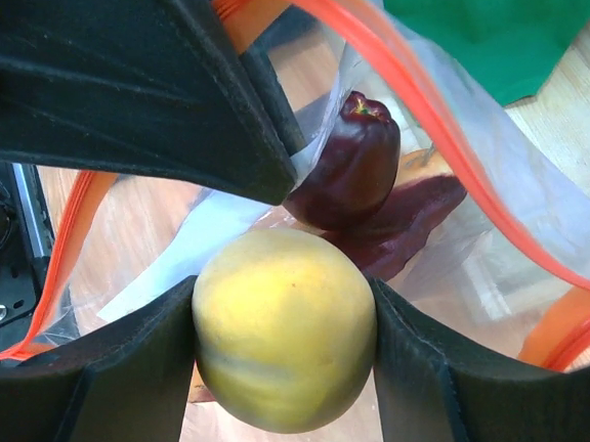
The gap from the gripper tips to the round yellow fruit at pixel x=283, y=305 is around 4.1 cm.
